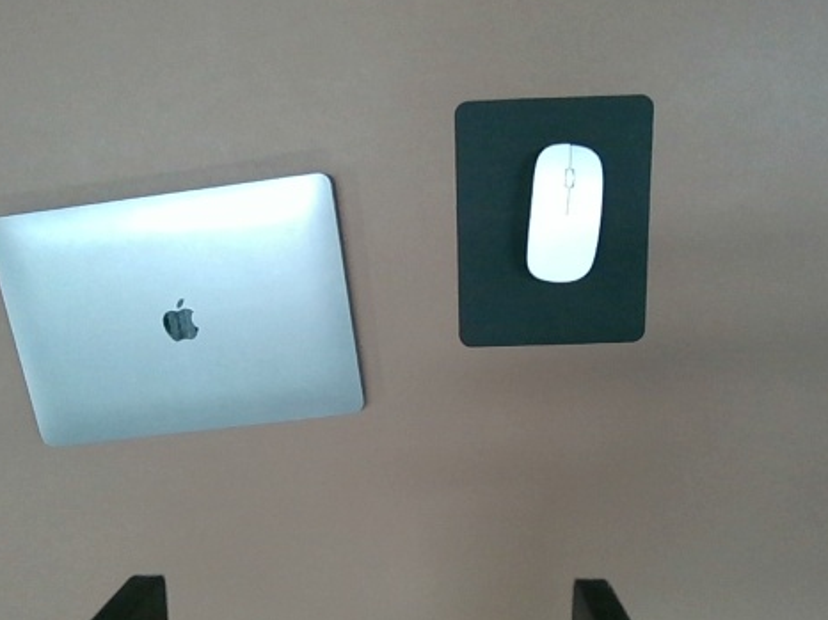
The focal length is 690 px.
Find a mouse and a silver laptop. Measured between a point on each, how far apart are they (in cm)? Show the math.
Mouse: pixel (567, 203), depth ≈ 55.5 cm
Silver laptop: pixel (180, 311), depth ≈ 60.8 cm
Difference across the image ≈ 34.1 cm
Depth difference = 60.8 - 55.5 = 5.3 cm
Total distance = sqrt(difference across the image^2 + depth difference^2) = sqrt(34.1^2 + 5.3^2) = 34.5 cm
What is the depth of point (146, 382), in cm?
62.5
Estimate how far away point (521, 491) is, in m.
0.652
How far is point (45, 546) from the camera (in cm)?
67.3
